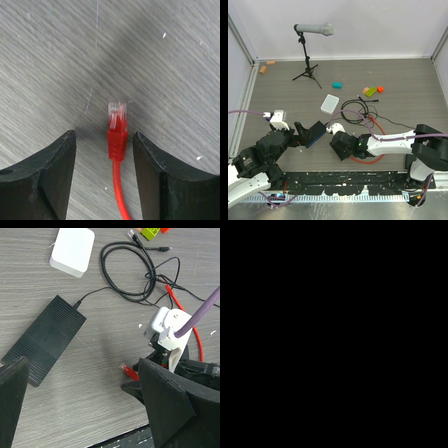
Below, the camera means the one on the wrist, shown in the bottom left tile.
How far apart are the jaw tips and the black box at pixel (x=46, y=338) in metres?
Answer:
0.171
